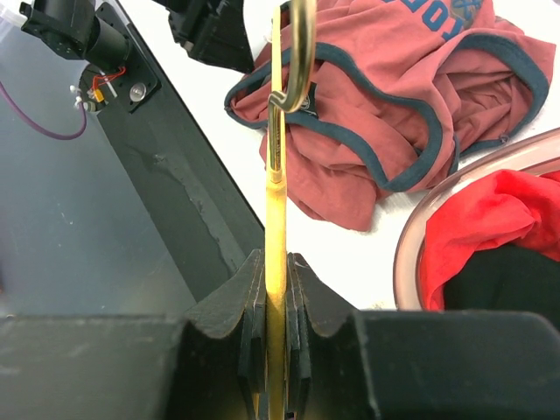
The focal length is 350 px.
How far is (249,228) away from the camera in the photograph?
0.44 meters

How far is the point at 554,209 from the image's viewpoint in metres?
0.25

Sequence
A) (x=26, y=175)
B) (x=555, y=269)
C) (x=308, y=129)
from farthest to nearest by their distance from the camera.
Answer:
1. (x=26, y=175)
2. (x=308, y=129)
3. (x=555, y=269)

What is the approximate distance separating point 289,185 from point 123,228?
27.4 cm

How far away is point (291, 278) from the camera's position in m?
0.11

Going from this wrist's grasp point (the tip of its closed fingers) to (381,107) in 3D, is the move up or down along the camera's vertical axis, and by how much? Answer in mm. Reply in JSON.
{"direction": "up", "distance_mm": 114}

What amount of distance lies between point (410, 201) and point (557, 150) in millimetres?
141

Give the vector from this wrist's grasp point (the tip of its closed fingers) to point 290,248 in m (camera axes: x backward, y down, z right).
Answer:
(-0.265, 0.029, 0.018)

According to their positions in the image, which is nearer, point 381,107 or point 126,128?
point 381,107

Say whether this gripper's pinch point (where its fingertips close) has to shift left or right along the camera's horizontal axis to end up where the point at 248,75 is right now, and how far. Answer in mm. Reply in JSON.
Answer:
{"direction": "left", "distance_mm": 32}

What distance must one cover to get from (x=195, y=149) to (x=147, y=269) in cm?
18.3

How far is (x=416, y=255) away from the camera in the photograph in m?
0.27

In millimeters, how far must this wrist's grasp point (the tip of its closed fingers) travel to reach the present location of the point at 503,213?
189

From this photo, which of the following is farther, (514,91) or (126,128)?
(126,128)

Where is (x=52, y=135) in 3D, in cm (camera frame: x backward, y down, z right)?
(-58.8, -12.7, -39.0)

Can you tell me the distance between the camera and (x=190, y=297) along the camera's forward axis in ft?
1.50

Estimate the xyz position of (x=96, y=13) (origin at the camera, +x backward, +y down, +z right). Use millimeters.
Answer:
(-562, -323, -300)

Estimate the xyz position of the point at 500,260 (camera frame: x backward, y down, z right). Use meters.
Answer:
(-0.260, 0.039, 0.169)

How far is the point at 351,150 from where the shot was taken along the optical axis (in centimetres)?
32.5

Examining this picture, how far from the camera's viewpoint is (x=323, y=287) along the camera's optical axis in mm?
98

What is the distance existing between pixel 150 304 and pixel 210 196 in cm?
17.7

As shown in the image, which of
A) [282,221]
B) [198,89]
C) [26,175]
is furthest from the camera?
[26,175]

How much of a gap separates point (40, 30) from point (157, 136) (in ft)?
0.60

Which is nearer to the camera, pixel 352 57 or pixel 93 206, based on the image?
pixel 352 57

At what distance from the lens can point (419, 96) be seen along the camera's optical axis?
0.28 m

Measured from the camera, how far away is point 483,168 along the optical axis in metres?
0.26

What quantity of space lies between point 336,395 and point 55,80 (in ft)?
2.39
